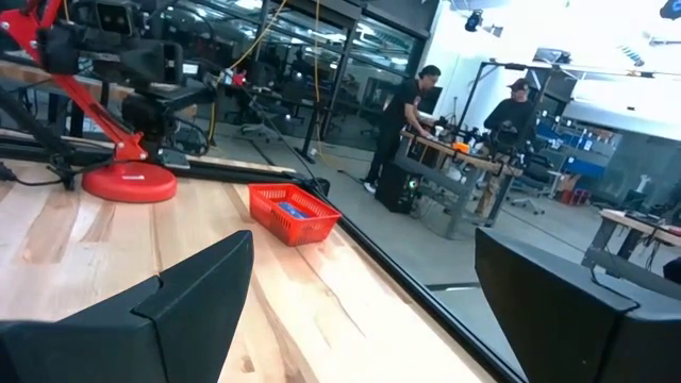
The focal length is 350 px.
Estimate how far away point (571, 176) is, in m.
4.970
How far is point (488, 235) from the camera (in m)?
0.097
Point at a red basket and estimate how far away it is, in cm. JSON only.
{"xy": [296, 230], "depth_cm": 57.7}
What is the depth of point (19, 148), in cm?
60.2
